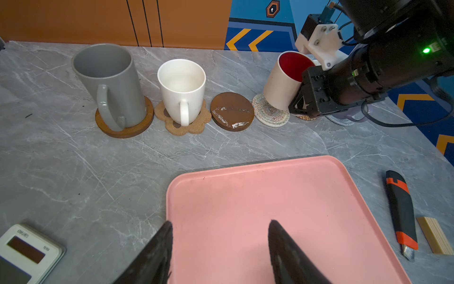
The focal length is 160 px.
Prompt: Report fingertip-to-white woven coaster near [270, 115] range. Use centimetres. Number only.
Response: 35.3

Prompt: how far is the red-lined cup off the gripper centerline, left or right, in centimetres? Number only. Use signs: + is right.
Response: 12.1

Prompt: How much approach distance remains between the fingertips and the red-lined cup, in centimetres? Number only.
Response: 24.6

